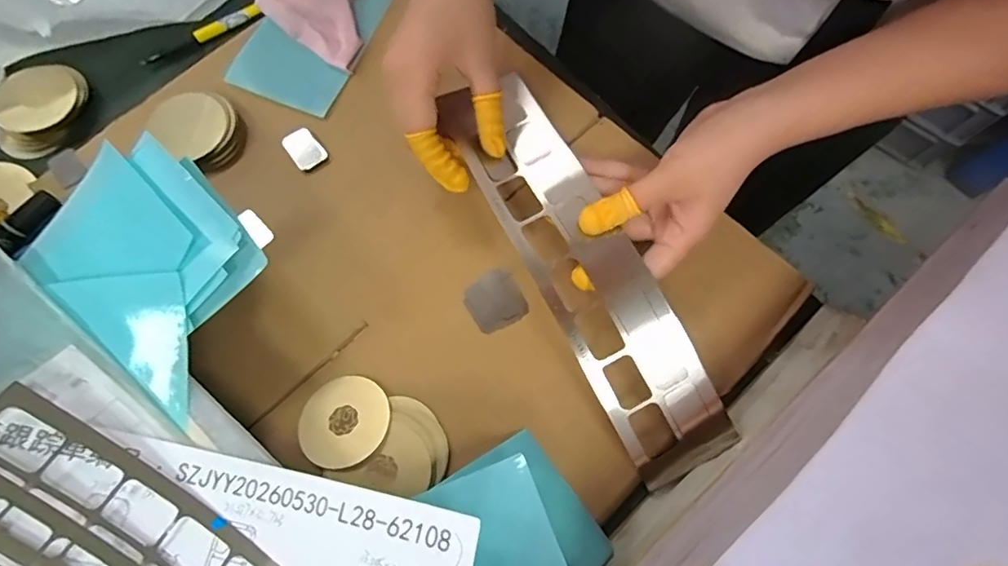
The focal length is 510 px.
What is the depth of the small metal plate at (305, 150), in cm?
39.7
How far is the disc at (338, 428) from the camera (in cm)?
33.3
